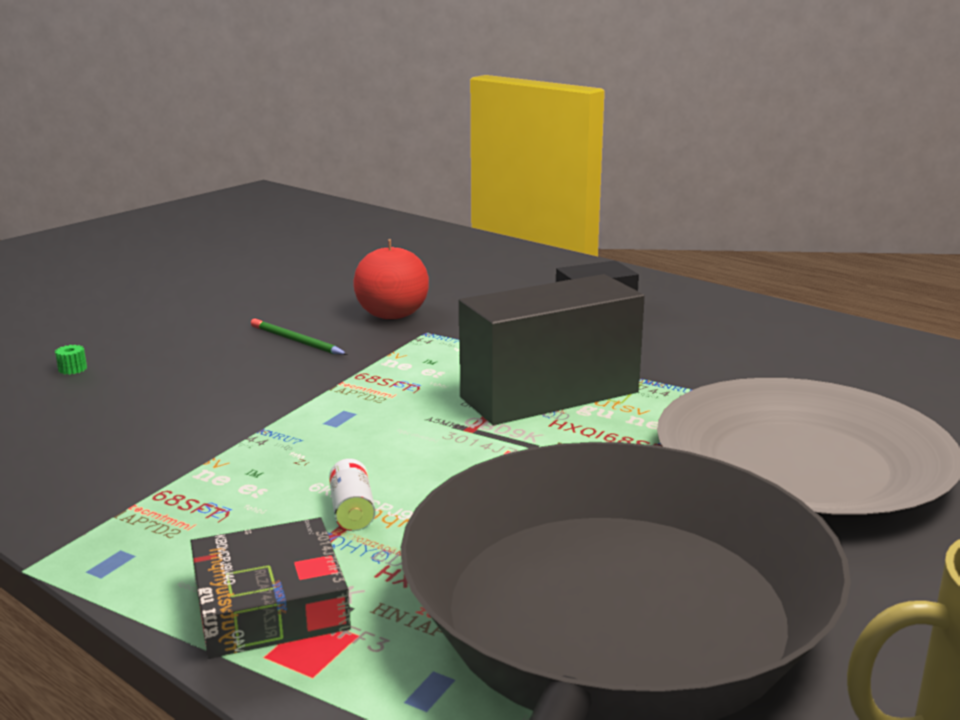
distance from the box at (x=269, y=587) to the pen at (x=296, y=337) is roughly 42 cm
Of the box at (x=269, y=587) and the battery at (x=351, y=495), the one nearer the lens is the box.
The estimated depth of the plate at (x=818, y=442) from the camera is 78 cm.
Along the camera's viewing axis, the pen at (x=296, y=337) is 97 cm out.
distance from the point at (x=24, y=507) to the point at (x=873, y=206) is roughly 363 cm
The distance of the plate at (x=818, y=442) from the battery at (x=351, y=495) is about 35 cm.
